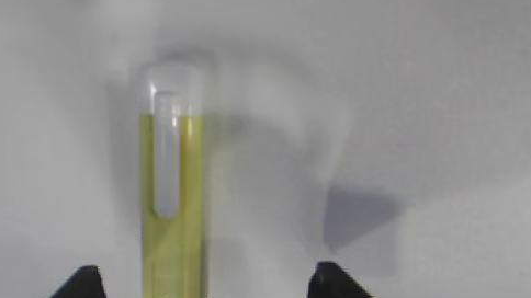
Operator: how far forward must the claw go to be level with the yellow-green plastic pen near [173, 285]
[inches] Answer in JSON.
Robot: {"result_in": 0.7}
